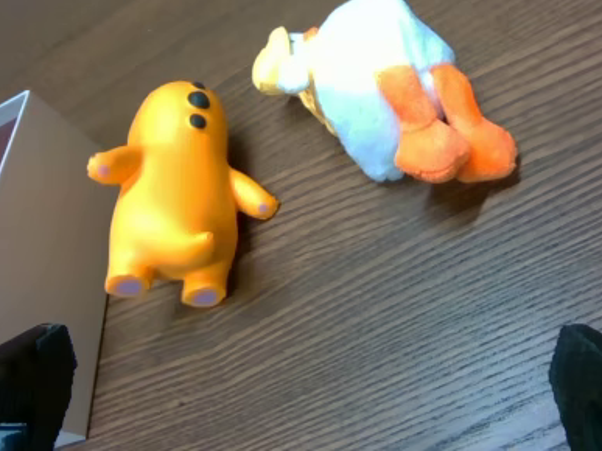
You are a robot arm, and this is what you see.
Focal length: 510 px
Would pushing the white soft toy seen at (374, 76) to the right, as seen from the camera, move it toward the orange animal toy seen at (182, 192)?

No.

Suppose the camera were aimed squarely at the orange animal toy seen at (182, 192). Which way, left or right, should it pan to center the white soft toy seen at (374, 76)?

Right.

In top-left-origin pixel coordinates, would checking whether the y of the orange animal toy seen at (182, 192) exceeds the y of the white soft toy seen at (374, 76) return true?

Yes.

